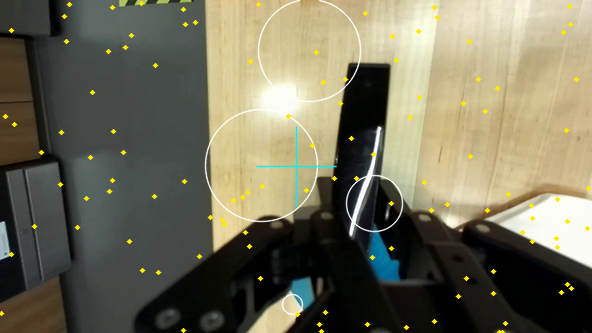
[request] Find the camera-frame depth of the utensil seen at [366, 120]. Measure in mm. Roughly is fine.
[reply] roughly 145 mm
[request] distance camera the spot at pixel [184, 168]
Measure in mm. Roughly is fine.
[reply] roughly 1719 mm
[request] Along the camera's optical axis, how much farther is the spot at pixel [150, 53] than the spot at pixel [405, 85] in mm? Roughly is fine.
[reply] roughly 1413 mm
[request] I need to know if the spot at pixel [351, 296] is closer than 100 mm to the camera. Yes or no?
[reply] yes
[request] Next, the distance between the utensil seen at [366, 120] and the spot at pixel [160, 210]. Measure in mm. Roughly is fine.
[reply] roughly 1911 mm
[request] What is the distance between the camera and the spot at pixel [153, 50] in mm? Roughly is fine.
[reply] roughly 1656 mm
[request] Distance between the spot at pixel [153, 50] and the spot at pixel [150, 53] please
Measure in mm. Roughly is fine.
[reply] roughly 28 mm
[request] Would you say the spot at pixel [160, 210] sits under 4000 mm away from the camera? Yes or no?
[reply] yes
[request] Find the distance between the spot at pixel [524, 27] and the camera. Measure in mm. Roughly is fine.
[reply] roughly 218 mm
